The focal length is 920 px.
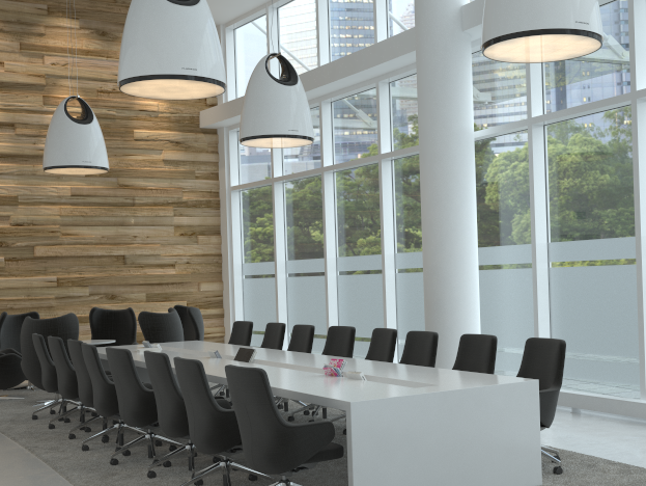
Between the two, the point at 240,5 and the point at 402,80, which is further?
the point at 240,5

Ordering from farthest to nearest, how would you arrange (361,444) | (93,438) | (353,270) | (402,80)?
(353,270) → (402,80) → (93,438) → (361,444)

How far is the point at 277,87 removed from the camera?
418 inches

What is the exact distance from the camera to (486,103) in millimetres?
11164

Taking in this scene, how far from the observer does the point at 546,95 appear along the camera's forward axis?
10.2m

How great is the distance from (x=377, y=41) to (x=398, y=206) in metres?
2.34

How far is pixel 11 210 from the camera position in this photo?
615 inches

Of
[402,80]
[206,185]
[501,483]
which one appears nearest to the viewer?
[501,483]

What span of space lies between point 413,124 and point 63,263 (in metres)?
6.81

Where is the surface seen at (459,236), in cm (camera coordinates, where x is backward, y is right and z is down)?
(-1055, 158, -8)

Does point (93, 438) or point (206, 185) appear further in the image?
point (206, 185)

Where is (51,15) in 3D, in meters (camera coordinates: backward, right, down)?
(-16.04, -4.53, -3.81)

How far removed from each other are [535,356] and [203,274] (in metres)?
10.7

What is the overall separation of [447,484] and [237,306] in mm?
11364

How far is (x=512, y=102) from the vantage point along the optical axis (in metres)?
10.7

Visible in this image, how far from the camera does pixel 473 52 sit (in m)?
11.4

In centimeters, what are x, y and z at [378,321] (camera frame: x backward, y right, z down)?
(-1334, 82, 114)

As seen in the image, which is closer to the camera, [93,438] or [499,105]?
[93,438]

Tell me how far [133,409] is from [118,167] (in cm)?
939

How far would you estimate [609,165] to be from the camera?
9323 millimetres

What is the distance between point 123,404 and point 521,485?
3.41 metres

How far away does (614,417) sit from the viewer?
8.89 m

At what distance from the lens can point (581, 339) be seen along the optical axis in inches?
382
